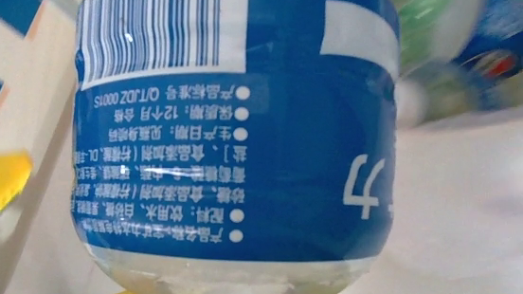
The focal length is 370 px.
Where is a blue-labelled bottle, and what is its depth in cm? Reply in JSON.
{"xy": [237, 66], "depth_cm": 5.9}
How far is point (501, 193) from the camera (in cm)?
15.9
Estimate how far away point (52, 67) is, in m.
0.829
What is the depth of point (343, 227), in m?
0.064
